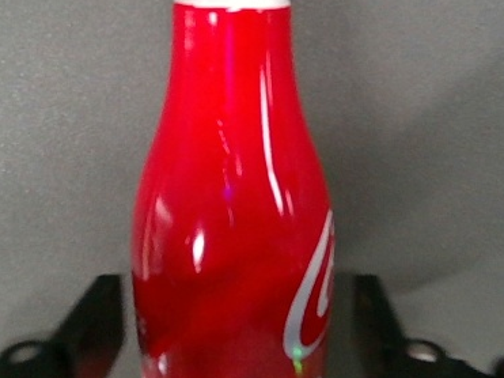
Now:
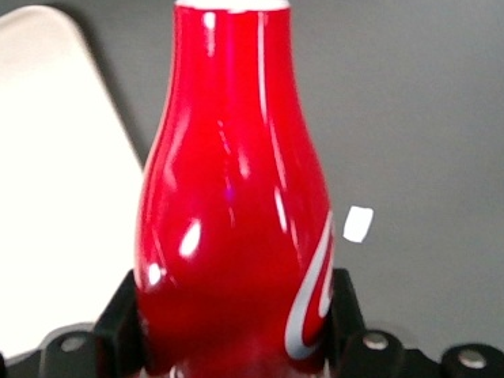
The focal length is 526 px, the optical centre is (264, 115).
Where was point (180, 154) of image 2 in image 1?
moved
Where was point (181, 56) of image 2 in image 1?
moved
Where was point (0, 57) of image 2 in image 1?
out of view
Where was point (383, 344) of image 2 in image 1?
on the gripper
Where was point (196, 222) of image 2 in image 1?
moved
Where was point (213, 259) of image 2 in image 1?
moved
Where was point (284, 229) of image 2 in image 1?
moved
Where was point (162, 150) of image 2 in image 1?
moved
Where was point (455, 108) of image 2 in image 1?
out of view
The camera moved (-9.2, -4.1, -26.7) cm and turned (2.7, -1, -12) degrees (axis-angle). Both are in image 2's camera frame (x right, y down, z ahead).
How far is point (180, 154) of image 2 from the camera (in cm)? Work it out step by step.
Same point in image 1: it moved, so can't triangulate
Estimated depth ≈ 11.3 cm
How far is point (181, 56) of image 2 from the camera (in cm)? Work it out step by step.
Same point in image 1: it moved, so can't triangulate
Estimated depth ≈ 11.4 cm
